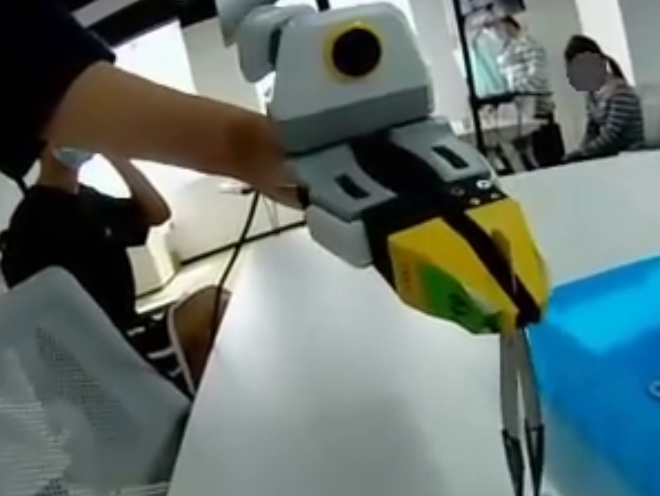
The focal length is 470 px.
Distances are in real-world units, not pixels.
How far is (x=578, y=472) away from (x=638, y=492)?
0.031 m

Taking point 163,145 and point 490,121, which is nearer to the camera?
point 163,145

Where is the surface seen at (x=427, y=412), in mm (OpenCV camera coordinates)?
(55, 94, 253)

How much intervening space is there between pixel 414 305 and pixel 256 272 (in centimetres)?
54.3

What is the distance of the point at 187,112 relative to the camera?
1.017ft

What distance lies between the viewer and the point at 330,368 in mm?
341

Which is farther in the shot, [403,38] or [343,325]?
[343,325]

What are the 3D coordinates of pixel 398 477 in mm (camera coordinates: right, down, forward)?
(31, 112, 210)

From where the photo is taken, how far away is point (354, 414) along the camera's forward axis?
0.275 meters

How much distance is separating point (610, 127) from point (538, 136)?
0.526m

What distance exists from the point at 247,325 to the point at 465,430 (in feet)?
0.985

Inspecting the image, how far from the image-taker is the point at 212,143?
0.305 m

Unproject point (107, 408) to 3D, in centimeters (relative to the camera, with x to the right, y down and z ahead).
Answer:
(-16.5, 10.4, 29.8)

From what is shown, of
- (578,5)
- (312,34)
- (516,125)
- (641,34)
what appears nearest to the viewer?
(312,34)

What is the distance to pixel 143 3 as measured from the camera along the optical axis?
387.4 centimetres

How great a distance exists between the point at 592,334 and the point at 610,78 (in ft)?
7.227

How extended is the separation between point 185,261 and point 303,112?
15.159 ft

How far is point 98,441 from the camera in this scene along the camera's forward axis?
0.274 meters

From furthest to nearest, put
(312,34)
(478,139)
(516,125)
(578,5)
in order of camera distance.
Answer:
(578,5), (516,125), (478,139), (312,34)

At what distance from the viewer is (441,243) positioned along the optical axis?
147 mm

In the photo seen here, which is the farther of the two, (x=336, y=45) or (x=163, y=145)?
(x=163, y=145)

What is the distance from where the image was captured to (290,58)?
0.640ft

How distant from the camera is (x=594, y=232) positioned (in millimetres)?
456
